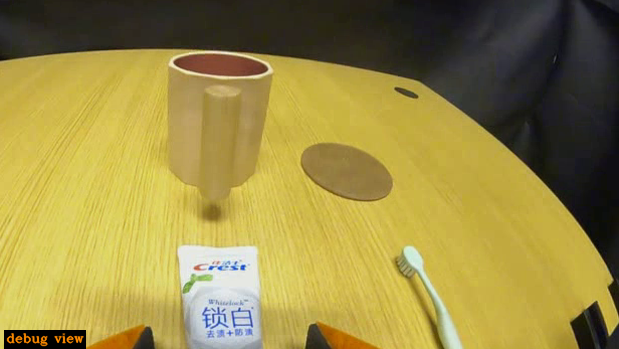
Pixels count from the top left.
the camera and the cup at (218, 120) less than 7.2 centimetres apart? No
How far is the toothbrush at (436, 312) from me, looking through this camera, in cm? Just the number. 18.2
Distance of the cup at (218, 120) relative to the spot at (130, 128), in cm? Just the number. 16.4
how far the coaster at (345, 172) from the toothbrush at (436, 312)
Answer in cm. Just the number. 15.8
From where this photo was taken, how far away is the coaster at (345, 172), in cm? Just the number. 29.1
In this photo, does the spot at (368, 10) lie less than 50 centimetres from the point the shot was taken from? No
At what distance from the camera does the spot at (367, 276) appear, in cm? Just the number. 20.0
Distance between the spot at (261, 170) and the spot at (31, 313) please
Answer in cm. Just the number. 20.7
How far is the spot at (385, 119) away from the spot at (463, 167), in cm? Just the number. 12.8
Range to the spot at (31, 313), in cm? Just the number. 10.6
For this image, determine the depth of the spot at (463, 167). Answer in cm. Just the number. 37.8
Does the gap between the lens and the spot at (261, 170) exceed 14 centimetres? Yes
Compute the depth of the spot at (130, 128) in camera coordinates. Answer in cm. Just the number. 27.5
